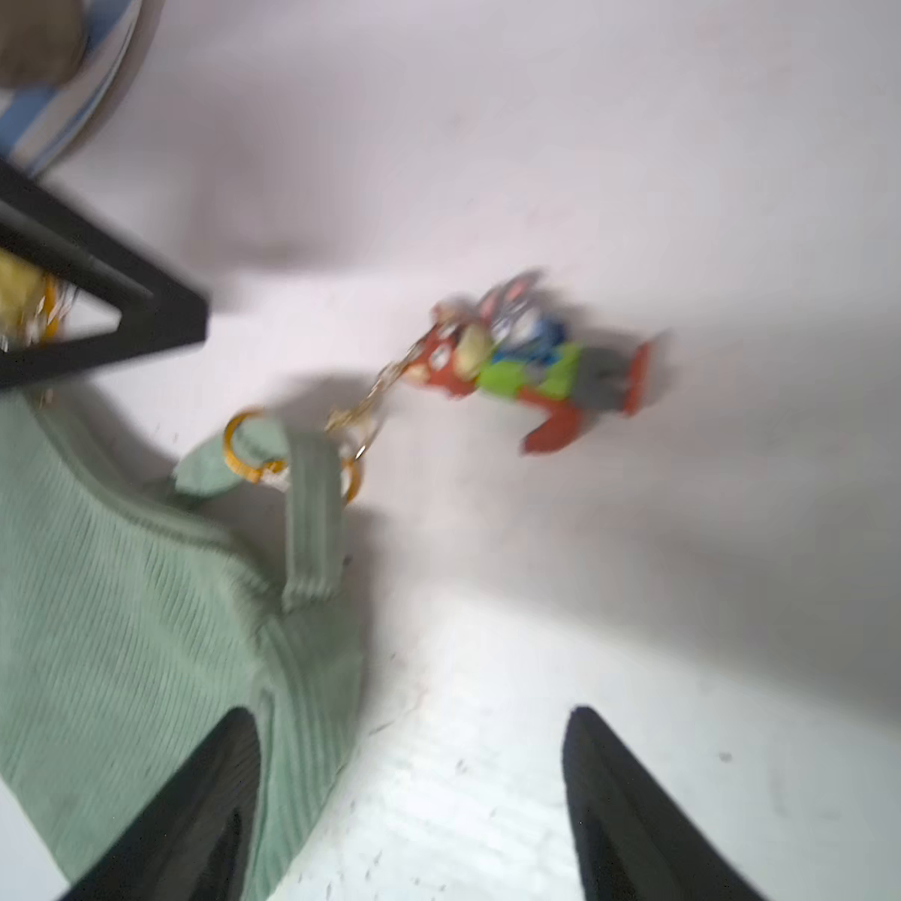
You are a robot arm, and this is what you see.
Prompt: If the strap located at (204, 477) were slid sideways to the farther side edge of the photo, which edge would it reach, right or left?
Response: Right

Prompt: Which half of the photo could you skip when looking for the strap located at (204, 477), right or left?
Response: Right

